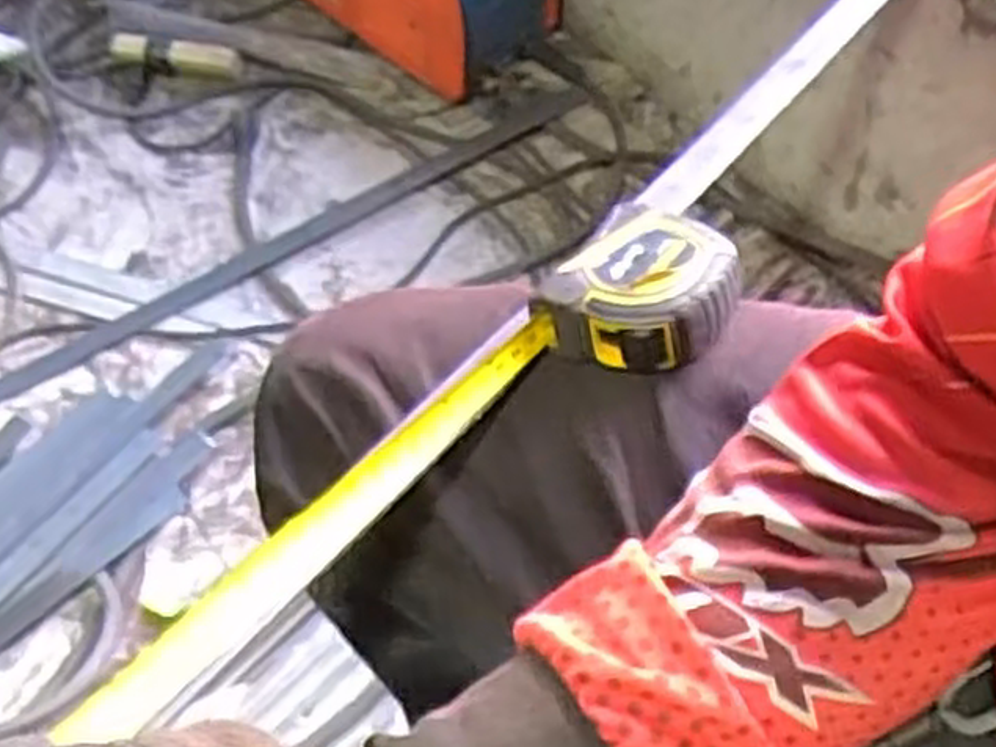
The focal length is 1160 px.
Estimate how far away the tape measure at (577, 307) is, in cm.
42.8
